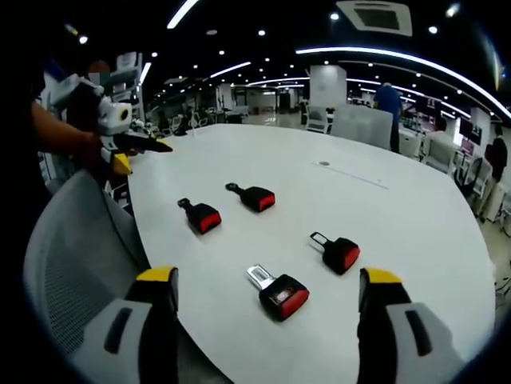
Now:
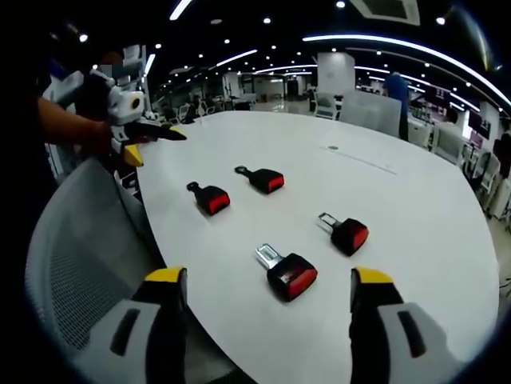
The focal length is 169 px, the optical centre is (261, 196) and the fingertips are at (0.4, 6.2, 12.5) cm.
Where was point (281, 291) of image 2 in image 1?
[273, 311]
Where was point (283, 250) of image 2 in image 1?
[274, 271]
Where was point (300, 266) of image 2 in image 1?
[292, 287]
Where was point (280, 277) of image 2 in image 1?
[272, 297]
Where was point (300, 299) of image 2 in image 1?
[292, 319]
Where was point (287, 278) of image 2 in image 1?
[279, 299]
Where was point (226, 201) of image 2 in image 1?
[217, 219]
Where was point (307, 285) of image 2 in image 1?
[299, 305]
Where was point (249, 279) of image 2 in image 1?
[241, 299]
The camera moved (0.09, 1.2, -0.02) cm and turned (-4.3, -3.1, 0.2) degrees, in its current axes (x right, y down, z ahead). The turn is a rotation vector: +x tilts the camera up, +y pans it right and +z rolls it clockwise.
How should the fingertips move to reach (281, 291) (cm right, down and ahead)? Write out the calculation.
In image 1: (273, 311)
Lens distortion: too large to triangulate
Estimated depth ≈ 17.3 cm
Right of the camera ≈ 2.3 cm
Down from the camera ≈ 11.1 cm
From the fingertips = (right, down, depth) − fingertips = (2.3, 11.1, 17.3) − (0.4, 6.2, 12.5) = (1.9, 4.9, 4.8) cm
Between the fingers? no
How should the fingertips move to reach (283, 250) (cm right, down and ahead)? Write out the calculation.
In image 1: (274, 271)
Lens distortion: small
Without the rotation = (274, 271) rotated by (4.3, 3.1, -0.2) degrees = (283, 257)
Parallax in y = 257 − 250 = 7 px, too small to triangulate
Estimated depth ≈ 23.6 cm
Right of the camera ≈ 3.1 cm
Down from the camera ≈ 7.9 cm
From the fingertips = (right, down, depth) − fingertips = (3.1, 7.9, 23.6) − (0.4, 6.2, 12.5) = (2.7, 1.7, 11.1) cm
Between the fingers? no
